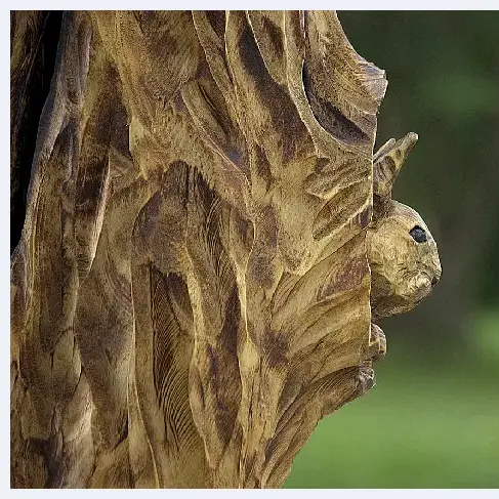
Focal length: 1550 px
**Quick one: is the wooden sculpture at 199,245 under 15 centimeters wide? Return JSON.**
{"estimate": false}

